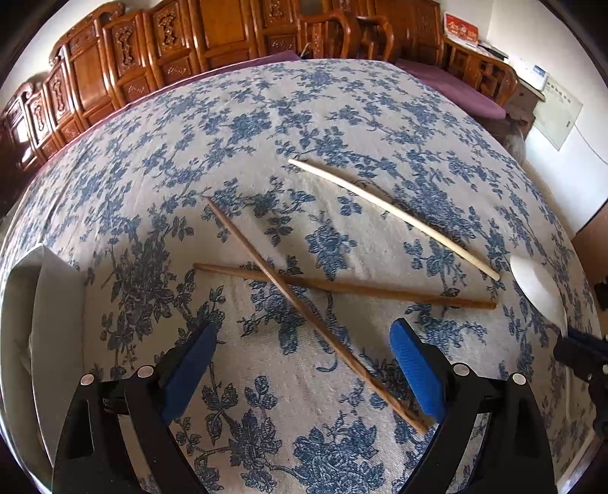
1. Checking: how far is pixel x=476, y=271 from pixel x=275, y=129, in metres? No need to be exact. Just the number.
0.23
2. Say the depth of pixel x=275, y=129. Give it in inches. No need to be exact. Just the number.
9
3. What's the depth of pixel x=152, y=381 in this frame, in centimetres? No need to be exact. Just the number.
6
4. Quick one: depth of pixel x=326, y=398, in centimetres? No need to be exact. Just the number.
11
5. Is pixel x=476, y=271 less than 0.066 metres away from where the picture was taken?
Nope
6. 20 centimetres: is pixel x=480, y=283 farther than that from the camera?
Nope
